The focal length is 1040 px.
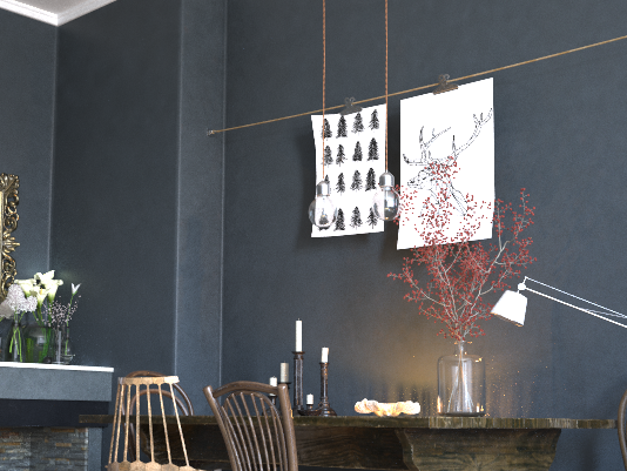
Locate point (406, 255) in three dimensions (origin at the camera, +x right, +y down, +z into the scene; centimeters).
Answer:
(40, 9, 447)

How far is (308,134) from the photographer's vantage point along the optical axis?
16.3 ft

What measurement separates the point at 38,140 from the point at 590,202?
322cm

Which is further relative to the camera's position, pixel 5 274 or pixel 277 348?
pixel 5 274

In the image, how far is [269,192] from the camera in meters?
5.09

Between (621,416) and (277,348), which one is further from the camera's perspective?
(277,348)

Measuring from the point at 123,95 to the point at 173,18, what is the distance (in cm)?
50

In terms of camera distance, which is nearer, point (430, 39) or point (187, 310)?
point (430, 39)

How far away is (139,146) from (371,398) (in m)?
1.85

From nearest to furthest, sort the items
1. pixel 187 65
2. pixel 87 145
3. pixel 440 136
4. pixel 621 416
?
pixel 621 416 → pixel 440 136 → pixel 187 65 → pixel 87 145

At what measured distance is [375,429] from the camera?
3197 mm

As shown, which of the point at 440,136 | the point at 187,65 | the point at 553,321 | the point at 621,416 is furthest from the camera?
the point at 187,65

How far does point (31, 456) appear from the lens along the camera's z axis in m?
5.47

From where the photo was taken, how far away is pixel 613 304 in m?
3.81

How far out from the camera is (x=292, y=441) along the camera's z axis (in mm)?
2831

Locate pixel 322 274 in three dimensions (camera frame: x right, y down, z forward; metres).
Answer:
(0.04, 0.18, 4.79)

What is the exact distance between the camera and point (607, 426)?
350 centimetres

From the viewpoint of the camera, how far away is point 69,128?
580 centimetres

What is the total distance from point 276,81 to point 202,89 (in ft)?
1.32

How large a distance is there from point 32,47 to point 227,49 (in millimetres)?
1217

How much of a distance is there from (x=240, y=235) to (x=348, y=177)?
81 centimetres

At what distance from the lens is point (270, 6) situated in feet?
17.3

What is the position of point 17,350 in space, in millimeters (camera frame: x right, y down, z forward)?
(-1499, 580, 5182)
